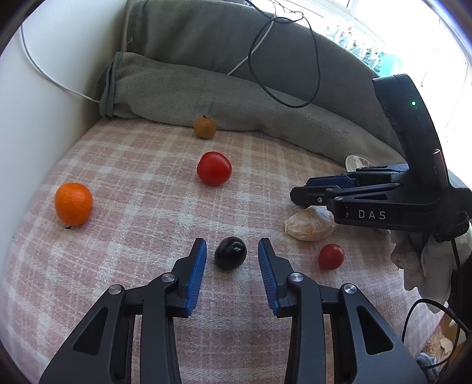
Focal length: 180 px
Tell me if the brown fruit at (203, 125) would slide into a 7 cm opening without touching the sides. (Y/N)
Y
